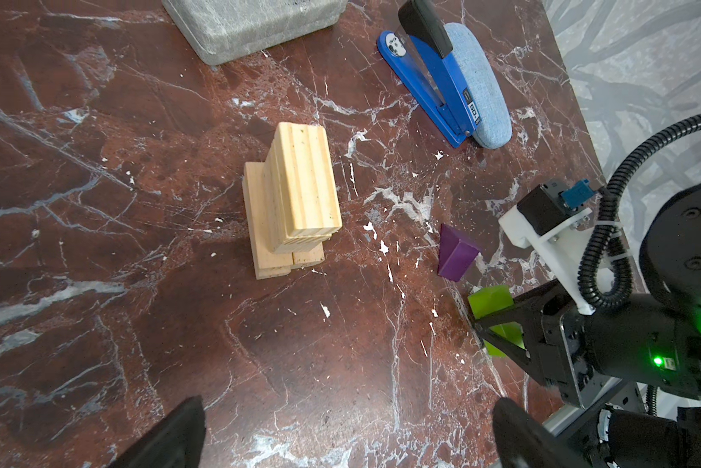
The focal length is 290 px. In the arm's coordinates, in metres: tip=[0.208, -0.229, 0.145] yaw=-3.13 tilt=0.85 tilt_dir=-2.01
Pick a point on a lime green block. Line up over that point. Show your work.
Lime green block: pixel (492, 299)
Going straight down, the gripper lands at: (267, 375)
Gap right in the picture ≈ 0.215 m
Gap up in the picture ≈ 0.059 m
Picture right, in the arm's axes = (cos(yaw), sin(yaw)) = (cos(-3.13), sin(-3.13)) = (-1.000, -0.012)
Picture up, in the arm's axes = (-sin(yaw), cos(yaw)) = (0.012, -1.000)
Move = gap right × picture right + gap up × picture up = 0.215 × (-1.000, -0.012) + 0.059 × (0.012, -1.000) = (-0.214, -0.062) m
Goal = tip + move = (0.208, -0.229) + (-0.214, -0.062) = (-0.006, -0.291) m
Length of the move = √((-0.214)² + (-0.062)²) = 0.223 m
Lined up before moving (within 0.02 m)? 0.223 ≥ 0.02, so no
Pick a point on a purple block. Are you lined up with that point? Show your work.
Purple block: pixel (459, 251)
Going straight down, the gripper lands at: (267, 375)
Gap right in the picture ≈ 0.179 m
Gap up in the picture ≈ 0.103 m
Picture right, in the arm's axes = (cos(yaw), sin(yaw)) = (cos(-3.13), sin(-3.13)) = (-1.000, -0.012)
Picture up, in the arm's axes = (-sin(yaw), cos(yaw)) = (0.012, -1.000)
Move = gap right × picture right + gap up × picture up = 0.179 × (-1.000, -0.012) + 0.103 × (0.012, -1.000) = (-0.178, -0.105) m
Goal = tip + move = (0.208, -0.229) + (-0.178, -0.105) = (0.030, -0.334) m
Length of the move = √((-0.178)² + (-0.105)²) = 0.207 m
Lined up (within 0.02 m)? 0.207 ≥ 0.02, so no
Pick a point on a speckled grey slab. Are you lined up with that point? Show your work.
Speckled grey slab: pixel (227, 30)
Going straight down, the gripper lands at: (267, 375)
Gap right in the picture ≈ -0.054 m
Gap up in the picture ≈ 0.239 m
Picture right, in the arm's axes = (cos(yaw), sin(yaw)) = (cos(-3.13), sin(-3.13)) = (-1.000, -0.012)
Picture up, in the arm's axes = (-sin(yaw), cos(yaw)) = (0.012, -1.000)
Move = gap right × picture right + gap up × picture up = -0.054 × (-1.000, -0.012) + 0.239 × (0.012, -1.000) = (0.057, -0.238) m
Goal = tip + move = (0.208, -0.229) + (0.057, -0.238) = (0.265, -0.467) m
Length of the move = √(0.057² + (-0.238)²) = 0.245 m
Lined up (within 0.02 m)? 0.245 ≥ 0.02, so no
